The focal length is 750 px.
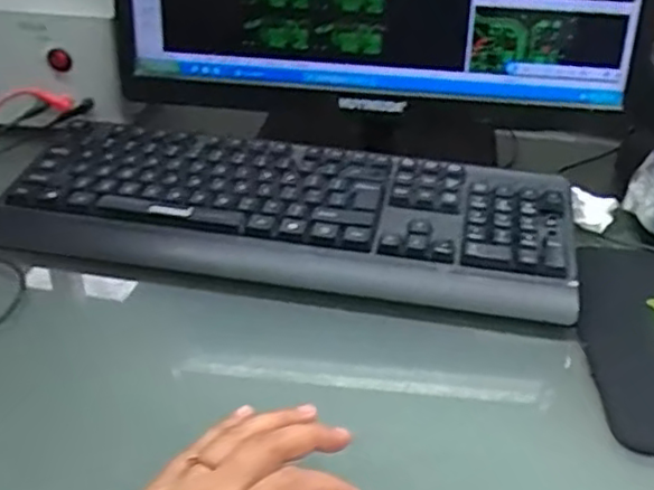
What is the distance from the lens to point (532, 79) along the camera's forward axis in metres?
0.625

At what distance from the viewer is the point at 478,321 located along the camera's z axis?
0.505 meters

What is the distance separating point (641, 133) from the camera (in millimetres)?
625

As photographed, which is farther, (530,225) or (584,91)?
(584,91)

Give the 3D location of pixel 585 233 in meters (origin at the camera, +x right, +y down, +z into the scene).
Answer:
(0.209, -0.010, 0.600)

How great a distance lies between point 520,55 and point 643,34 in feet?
0.333

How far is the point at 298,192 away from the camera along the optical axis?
59.0 cm

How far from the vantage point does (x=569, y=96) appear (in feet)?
2.045

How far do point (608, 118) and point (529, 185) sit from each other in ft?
0.363

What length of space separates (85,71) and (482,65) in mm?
349

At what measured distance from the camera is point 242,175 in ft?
1.997

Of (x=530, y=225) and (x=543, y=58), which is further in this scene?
(x=543, y=58)

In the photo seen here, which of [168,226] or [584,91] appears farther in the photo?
[584,91]

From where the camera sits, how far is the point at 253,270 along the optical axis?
1.791 feet

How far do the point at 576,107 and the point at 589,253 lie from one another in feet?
0.418

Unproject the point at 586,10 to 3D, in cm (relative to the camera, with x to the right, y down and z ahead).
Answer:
(20.6, -18.7, 59.1)

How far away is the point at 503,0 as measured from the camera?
598 mm

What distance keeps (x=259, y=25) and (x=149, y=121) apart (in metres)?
0.134

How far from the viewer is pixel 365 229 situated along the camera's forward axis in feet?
1.817

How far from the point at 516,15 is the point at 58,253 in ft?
1.324

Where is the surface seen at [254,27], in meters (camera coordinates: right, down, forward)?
(-0.061, -0.183, 0.638)
